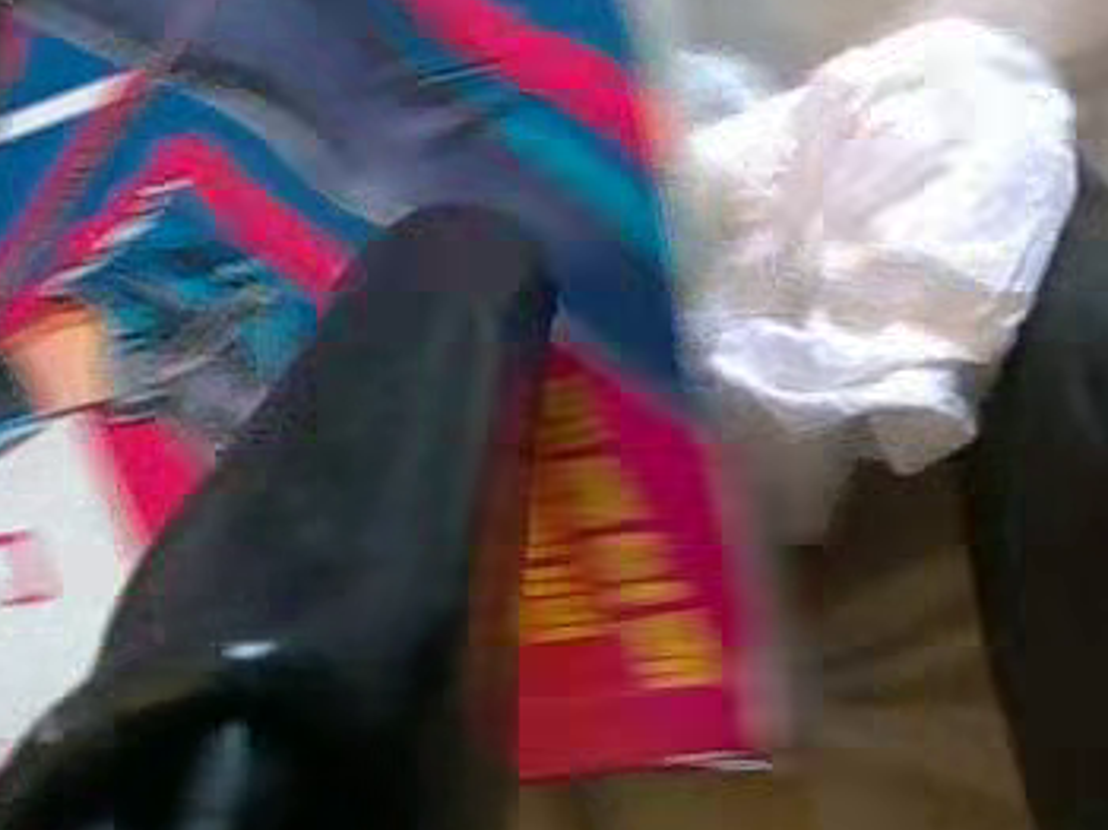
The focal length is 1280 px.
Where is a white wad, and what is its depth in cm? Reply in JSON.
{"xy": [878, 239], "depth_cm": 7.9}
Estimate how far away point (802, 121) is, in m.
0.09
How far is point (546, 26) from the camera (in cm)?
9.3
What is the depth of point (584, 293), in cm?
9.3
